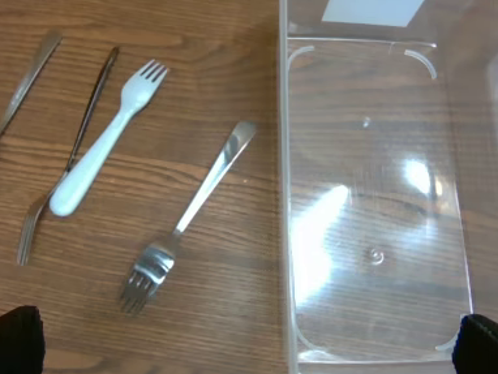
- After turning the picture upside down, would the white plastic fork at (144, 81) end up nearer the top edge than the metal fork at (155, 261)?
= no
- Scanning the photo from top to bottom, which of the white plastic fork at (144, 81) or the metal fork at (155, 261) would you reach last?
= the metal fork
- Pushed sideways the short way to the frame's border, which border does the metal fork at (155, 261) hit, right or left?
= left
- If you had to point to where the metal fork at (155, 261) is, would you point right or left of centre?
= left
